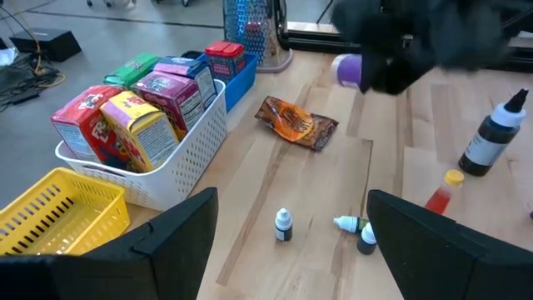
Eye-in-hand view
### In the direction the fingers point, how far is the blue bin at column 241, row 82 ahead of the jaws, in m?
That'd be 0.413 m.

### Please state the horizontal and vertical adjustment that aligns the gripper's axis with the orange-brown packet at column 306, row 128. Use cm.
Aligning the claw with the orange-brown packet at column 306, row 128 in the gripper's own frame takes 4.8 cm right and 5.6 cm down.

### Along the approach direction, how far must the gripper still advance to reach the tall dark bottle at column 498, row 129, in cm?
19.7 cm ahead.

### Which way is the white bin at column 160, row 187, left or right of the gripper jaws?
Should be left.

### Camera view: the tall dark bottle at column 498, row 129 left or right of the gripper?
Right, judging by the image.

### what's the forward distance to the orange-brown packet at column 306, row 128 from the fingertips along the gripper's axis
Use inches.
12.7 in along the approach axis.

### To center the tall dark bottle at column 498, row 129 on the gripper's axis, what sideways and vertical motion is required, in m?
To center the tall dark bottle at column 498, row 129 on the tool axis, the gripper moves 0.248 m right and 0.023 m down.

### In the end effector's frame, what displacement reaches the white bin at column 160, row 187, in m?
The TCP reaches the white bin at column 160, row 187 after a tool-frame translation of 0.131 m left, 0.083 m down and 0.170 m forward.

